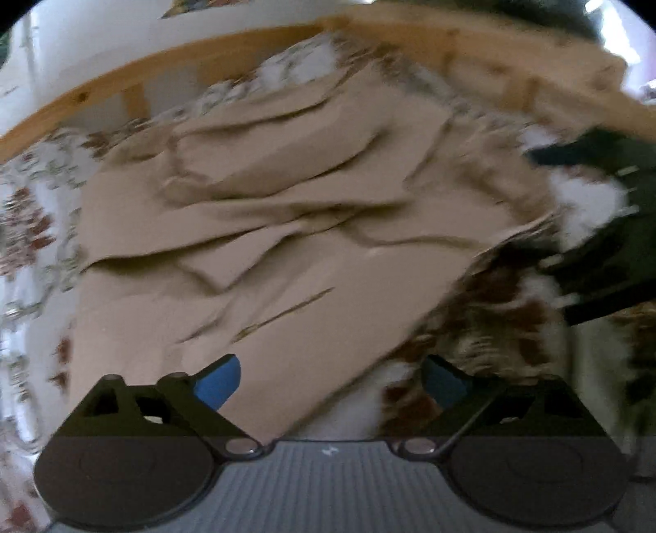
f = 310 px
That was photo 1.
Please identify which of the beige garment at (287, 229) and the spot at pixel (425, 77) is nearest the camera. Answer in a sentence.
Looking at the beige garment at (287, 229) and the spot at pixel (425, 77), the camera sits closer to the beige garment at (287, 229).
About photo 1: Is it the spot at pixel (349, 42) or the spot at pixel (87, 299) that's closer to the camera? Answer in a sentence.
In the comparison between the spot at pixel (349, 42) and the spot at pixel (87, 299), the closer to the camera is the spot at pixel (87, 299).
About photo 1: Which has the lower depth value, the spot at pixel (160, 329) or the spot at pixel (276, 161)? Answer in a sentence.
In the depth comparison of the spot at pixel (160, 329) and the spot at pixel (276, 161), the closer one is the spot at pixel (160, 329).
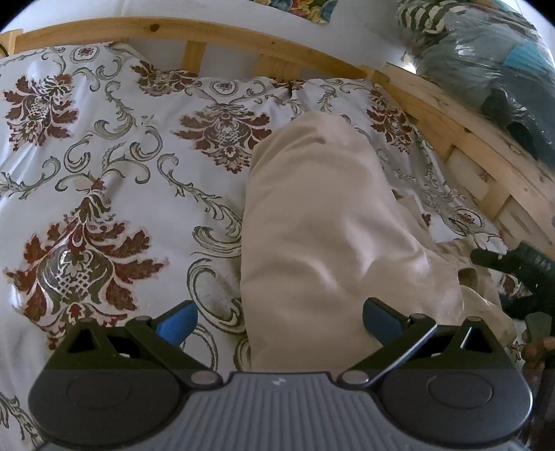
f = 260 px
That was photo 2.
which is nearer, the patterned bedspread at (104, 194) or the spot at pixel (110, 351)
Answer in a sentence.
When the patterned bedspread at (104, 194) and the spot at pixel (110, 351) are compared by distance to the camera, the closer is the spot at pixel (110, 351).
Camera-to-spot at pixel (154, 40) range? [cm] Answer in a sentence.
The distance from the camera to the spot at pixel (154, 40) comes out to 39.9cm.
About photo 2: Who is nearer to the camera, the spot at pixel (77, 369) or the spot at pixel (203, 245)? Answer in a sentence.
Between the spot at pixel (77, 369) and the spot at pixel (203, 245), the lens is nearest to the spot at pixel (77, 369).
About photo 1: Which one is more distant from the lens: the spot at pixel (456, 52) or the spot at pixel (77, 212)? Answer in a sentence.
Comparing the spot at pixel (456, 52) with the spot at pixel (77, 212), the object at greater depth is the spot at pixel (456, 52).
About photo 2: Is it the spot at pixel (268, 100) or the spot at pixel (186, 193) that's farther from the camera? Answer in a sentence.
Of the spot at pixel (268, 100) and the spot at pixel (186, 193), the one sitting further away is the spot at pixel (268, 100).
